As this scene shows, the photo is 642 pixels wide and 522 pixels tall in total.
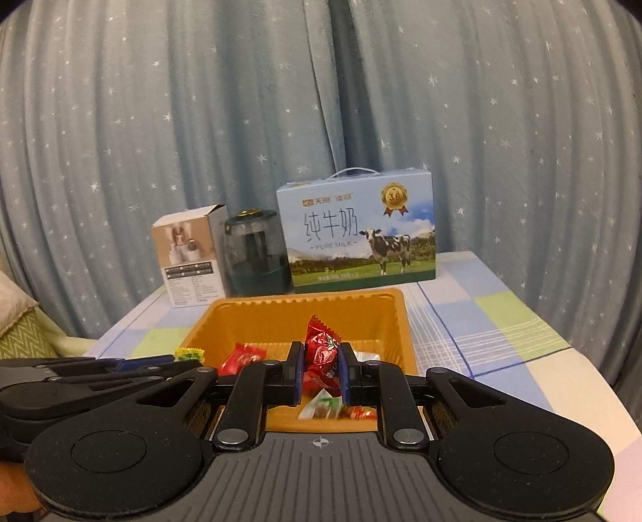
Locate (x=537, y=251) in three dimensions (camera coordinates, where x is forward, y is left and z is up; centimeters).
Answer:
(73.8, -65.6, 8.1)

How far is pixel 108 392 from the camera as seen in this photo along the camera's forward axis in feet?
0.305

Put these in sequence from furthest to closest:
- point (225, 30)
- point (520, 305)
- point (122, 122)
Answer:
point (122, 122), point (225, 30), point (520, 305)

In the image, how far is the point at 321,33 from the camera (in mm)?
503

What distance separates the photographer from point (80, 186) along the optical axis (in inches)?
27.64

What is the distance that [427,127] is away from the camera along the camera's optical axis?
621 millimetres

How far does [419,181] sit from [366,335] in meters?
0.283

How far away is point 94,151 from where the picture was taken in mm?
666

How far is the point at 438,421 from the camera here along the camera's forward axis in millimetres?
72

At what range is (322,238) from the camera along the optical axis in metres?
0.533

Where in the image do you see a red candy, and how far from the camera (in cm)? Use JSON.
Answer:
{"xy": [321, 363], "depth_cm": 13.1}

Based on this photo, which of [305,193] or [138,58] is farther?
[138,58]

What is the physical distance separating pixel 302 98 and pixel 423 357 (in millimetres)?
559

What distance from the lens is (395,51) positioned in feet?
1.796

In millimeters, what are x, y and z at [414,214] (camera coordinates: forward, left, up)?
(507, -166, 113)

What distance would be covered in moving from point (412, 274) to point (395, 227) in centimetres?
9.9

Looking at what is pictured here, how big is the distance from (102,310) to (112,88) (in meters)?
0.805

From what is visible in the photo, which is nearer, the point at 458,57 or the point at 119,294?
the point at 458,57
